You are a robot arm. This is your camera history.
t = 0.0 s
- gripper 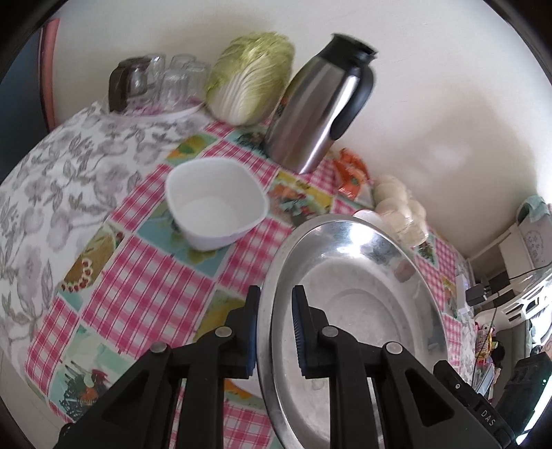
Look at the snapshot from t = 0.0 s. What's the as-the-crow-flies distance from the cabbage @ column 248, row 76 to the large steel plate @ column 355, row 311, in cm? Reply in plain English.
I'd say 37.3 centimeters.
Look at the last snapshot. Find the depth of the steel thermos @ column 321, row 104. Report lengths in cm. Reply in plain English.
Roughly 28.3 centimeters.
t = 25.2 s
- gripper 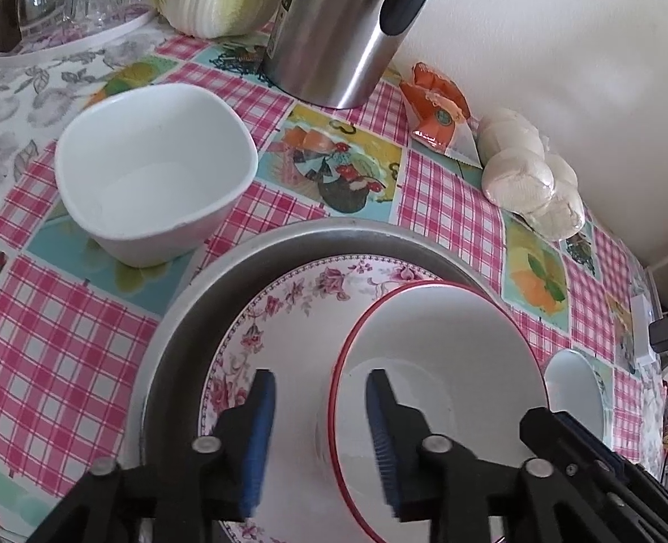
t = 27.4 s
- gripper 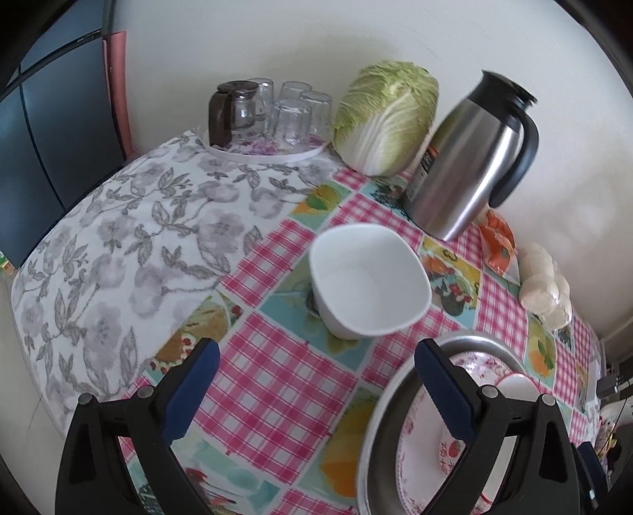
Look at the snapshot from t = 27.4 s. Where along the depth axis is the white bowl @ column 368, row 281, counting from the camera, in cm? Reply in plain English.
Somewhere near 27.2 centimeters.
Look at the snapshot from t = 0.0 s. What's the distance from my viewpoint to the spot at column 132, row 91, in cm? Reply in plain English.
The camera is 30.1 centimeters from the spot at column 132, row 91.
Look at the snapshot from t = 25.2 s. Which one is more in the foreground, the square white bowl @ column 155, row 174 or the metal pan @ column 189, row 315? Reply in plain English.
The metal pan is nearer the lens.
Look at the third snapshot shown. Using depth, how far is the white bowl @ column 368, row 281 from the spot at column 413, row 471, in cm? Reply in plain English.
approx 20.4 centimeters
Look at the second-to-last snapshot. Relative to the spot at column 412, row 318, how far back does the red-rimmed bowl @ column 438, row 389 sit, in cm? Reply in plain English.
Depth difference is 2.5 centimeters.
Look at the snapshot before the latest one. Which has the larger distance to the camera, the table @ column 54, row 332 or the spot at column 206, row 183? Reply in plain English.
The more distant is the spot at column 206, row 183.
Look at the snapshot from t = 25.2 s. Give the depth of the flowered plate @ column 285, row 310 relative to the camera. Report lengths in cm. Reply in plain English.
Looks like 16.6 centimeters.
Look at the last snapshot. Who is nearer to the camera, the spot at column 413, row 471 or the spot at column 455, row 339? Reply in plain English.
I'd say the spot at column 413, row 471.
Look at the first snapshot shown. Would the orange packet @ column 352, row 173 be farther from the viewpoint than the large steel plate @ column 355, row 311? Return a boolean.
true
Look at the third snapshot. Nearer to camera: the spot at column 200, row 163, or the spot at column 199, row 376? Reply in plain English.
Pretty sure it's the spot at column 199, row 376.
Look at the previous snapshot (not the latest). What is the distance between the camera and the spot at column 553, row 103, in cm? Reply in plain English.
The depth is 41.5 centimeters.
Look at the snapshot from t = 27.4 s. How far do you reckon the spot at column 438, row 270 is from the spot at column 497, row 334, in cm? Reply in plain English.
It's about 13.4 centimeters.
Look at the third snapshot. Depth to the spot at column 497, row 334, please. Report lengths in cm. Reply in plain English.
Approximately 26.8 centimeters.
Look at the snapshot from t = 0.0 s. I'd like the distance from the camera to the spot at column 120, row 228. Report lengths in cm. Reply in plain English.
Its depth is about 21.7 centimeters.
